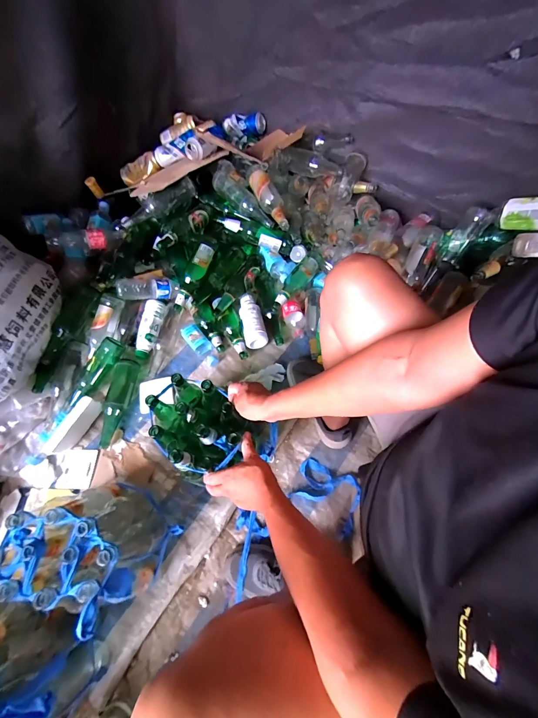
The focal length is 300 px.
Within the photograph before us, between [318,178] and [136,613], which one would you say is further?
[318,178]

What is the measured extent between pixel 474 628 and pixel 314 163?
1.06 meters

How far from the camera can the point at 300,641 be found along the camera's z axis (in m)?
0.32

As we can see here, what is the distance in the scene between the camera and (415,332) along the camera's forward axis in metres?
0.35

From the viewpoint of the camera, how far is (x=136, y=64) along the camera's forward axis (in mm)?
955

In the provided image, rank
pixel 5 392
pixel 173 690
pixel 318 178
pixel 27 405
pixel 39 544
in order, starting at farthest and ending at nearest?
pixel 318 178, pixel 27 405, pixel 5 392, pixel 39 544, pixel 173 690

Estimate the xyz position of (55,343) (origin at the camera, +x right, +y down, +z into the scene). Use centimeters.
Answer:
(-62.8, -4.4, 88.2)

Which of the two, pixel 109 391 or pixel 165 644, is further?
pixel 109 391

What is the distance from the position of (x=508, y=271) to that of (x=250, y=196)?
76.7 centimetres

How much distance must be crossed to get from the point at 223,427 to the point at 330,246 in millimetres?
715

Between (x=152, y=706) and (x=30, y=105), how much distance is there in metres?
1.27

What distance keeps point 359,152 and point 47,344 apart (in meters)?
1.10

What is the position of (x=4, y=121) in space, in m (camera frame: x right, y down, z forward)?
(-0.701, -0.629, 0.795)

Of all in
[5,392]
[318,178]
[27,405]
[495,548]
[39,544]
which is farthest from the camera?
[318,178]

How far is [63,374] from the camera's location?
3.016ft

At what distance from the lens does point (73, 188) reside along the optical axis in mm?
970

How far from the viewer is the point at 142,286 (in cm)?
97.1

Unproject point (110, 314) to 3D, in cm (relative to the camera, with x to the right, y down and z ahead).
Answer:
(-48.5, -13.5, 91.6)

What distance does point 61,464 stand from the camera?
82.7 cm

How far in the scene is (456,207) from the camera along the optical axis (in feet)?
2.96

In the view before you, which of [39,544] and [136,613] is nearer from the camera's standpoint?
[39,544]

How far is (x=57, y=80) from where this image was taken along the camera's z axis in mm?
840

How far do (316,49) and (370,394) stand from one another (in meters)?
0.96
